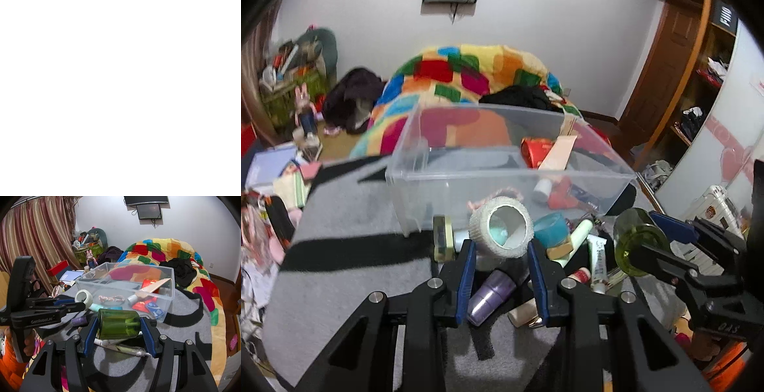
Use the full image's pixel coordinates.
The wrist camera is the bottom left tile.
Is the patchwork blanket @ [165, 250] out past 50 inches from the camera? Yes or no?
no

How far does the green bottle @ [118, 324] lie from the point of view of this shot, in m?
Around 0.104 meters.

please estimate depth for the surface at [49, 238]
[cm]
It's roughly 115.2 centimeters from the lens.

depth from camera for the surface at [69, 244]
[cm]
Roughly 158.9 centimeters from the viewpoint.

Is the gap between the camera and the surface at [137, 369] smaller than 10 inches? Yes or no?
yes

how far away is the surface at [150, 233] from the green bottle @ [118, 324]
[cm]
174.9 centimeters

